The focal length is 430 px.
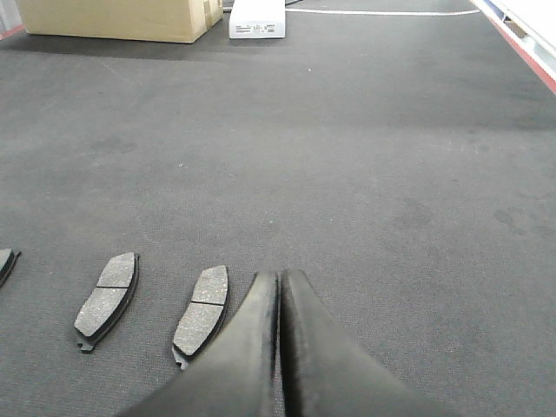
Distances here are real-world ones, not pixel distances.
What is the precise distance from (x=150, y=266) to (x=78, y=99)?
489mm

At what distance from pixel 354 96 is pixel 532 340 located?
20.92 inches

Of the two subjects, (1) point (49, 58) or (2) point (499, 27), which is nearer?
(1) point (49, 58)

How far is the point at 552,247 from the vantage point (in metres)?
0.469

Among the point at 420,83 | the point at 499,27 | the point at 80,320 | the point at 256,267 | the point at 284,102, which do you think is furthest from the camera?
the point at 499,27

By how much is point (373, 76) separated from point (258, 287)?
848mm

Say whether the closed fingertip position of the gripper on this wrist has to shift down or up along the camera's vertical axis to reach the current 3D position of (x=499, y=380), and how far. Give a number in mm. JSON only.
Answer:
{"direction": "down", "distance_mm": 120}

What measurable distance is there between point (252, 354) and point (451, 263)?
42.1cm

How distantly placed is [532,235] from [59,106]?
2.516 ft

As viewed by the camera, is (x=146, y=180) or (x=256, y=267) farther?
(x=146, y=180)

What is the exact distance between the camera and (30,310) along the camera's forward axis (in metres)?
0.410

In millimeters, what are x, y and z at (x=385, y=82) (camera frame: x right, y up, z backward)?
(215, 222, -854)

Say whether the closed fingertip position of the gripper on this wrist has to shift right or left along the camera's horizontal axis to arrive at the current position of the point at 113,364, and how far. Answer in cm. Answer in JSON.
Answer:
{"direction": "left", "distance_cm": 13.8}

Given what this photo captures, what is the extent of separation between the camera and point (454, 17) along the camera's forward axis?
3.999ft

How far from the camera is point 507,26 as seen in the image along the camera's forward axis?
3.725 ft

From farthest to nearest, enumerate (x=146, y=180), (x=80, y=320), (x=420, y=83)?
(x=420, y=83)
(x=146, y=180)
(x=80, y=320)

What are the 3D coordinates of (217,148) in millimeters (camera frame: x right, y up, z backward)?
(-90, 71, -650)

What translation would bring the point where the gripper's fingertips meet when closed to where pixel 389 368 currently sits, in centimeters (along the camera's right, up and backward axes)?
(9.3, -11.4, -23.6)

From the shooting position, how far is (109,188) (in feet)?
1.863

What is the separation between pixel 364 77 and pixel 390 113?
0.166 m

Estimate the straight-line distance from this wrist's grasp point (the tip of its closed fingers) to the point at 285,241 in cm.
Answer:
36.2

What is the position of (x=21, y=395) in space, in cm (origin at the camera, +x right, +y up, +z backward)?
(-20.4, -16.0, -34.3)

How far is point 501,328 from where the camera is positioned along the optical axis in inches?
15.22

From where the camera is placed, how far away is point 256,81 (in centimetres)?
86.6

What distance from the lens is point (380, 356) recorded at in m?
0.366

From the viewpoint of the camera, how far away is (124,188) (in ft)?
1.856

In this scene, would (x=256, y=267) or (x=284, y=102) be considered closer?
(x=256, y=267)
